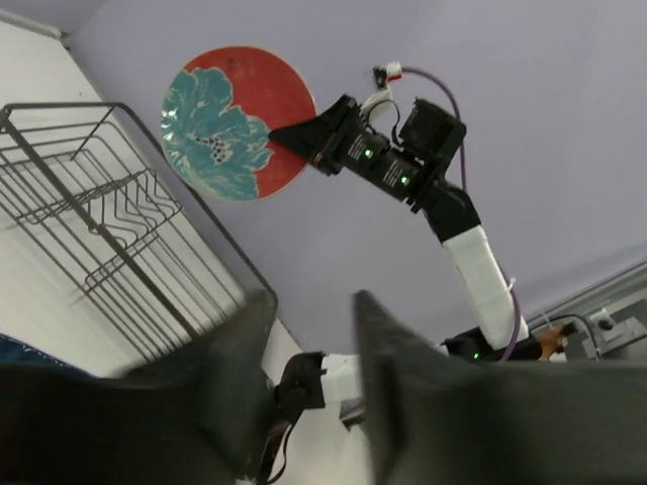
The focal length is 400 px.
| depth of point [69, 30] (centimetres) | 79.2 |
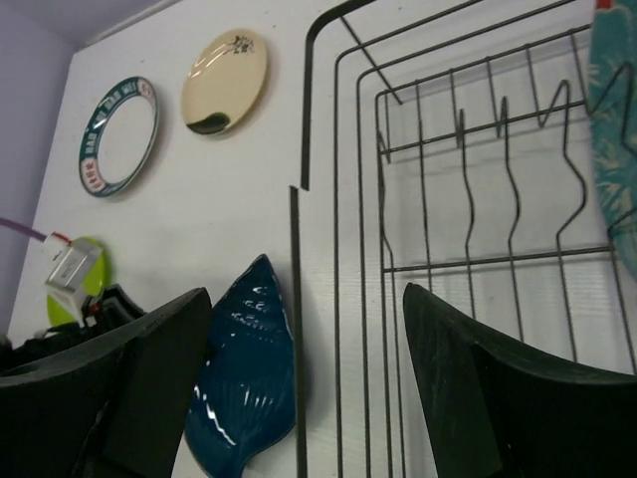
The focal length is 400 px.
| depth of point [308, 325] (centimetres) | 38.4 |
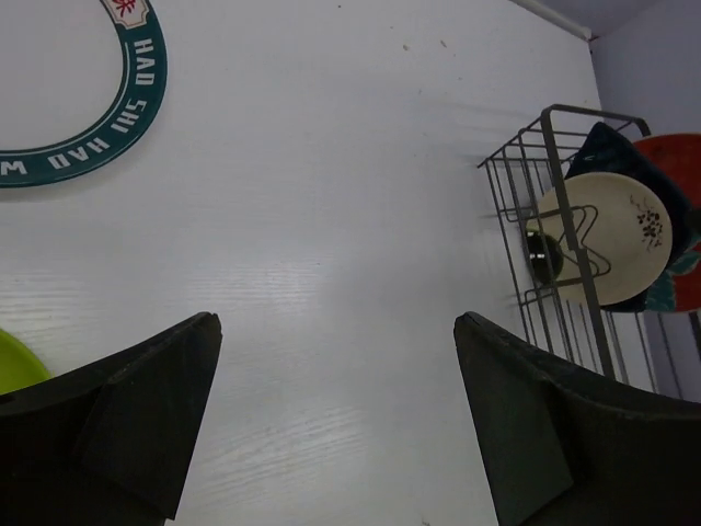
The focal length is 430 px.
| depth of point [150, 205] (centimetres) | 29.2 |
